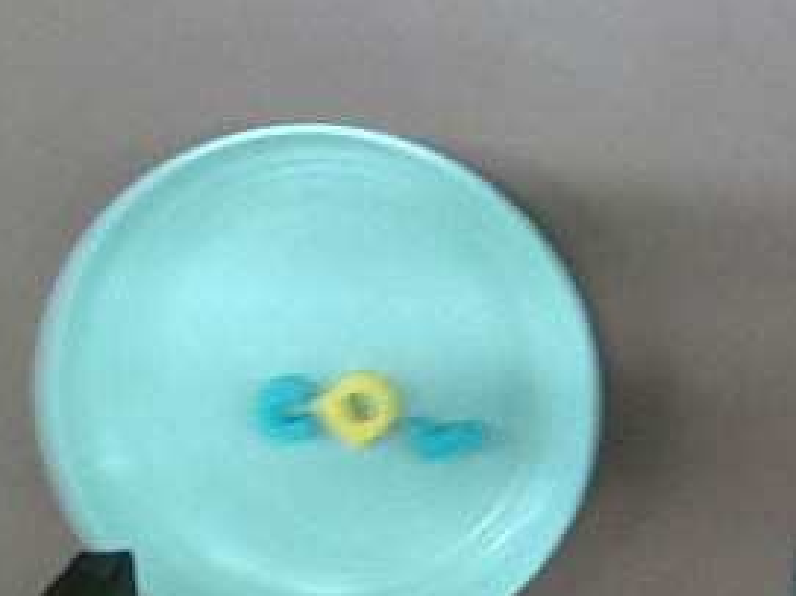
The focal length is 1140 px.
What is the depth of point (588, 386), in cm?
39.8
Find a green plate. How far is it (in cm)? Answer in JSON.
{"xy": [324, 253], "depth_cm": 41.6}
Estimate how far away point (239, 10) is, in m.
0.415
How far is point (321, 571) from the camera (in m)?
0.425
